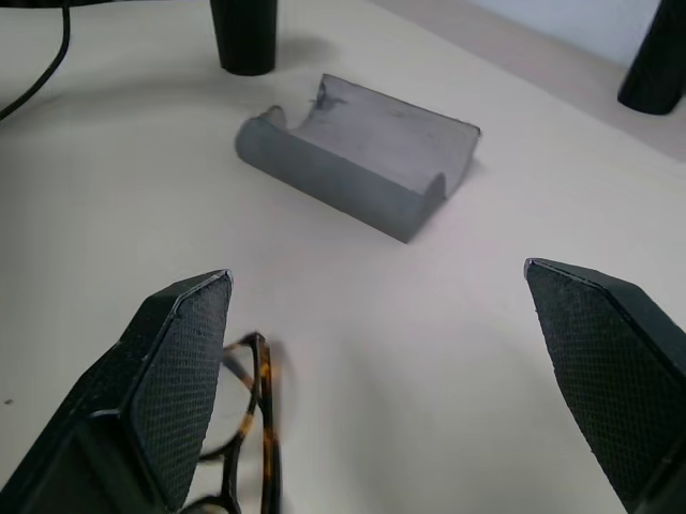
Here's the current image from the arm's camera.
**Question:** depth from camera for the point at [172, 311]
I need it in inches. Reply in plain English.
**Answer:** It's roughly 2.8 in from the lens.

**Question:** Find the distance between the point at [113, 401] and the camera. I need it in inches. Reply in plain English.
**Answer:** It's about 2.2 in away.

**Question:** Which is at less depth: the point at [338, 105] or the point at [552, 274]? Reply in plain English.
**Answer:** The point at [552, 274] is closer to the camera.

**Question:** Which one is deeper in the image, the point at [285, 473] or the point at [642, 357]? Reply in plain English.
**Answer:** The point at [285, 473] lies farther out.

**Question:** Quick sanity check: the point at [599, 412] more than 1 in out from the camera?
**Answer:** yes

